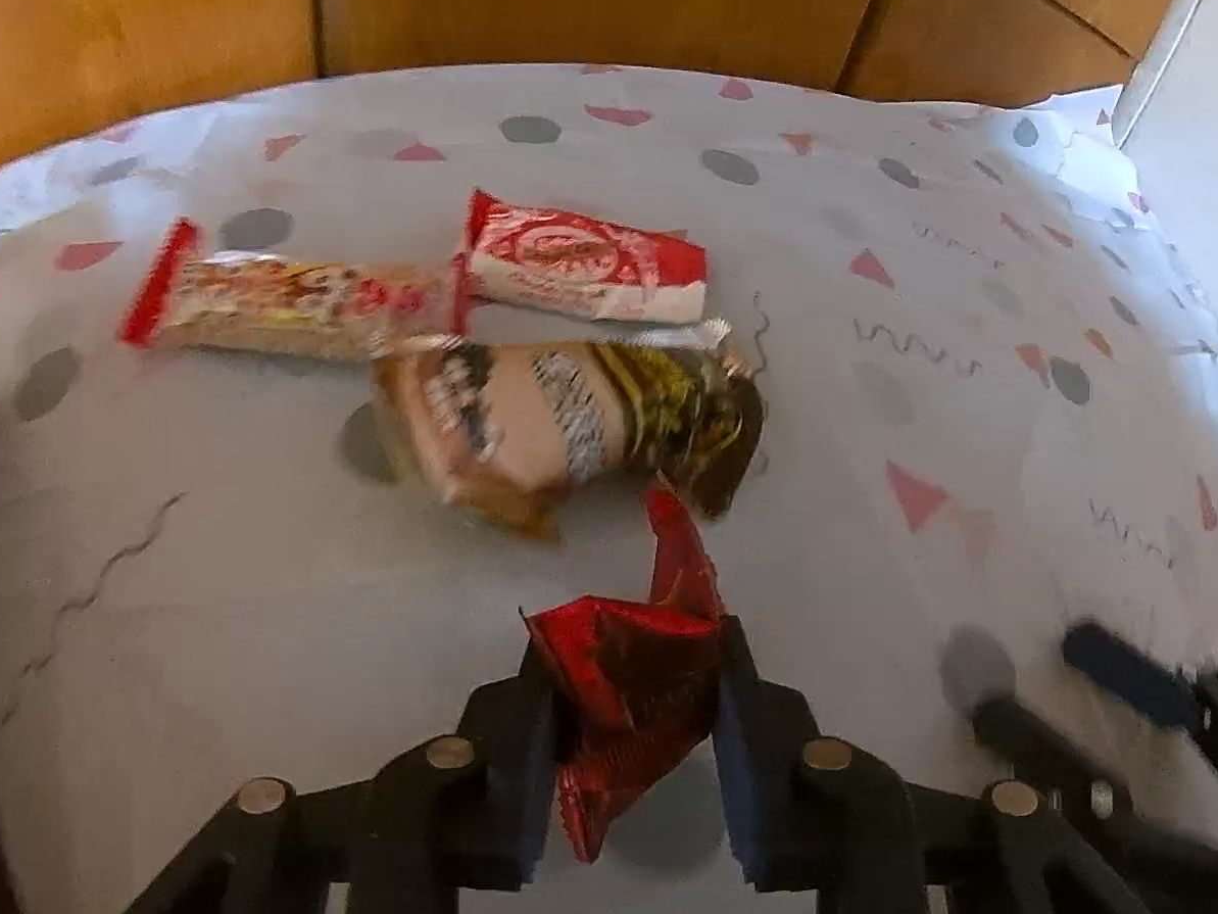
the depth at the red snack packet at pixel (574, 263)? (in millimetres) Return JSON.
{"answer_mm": 206}
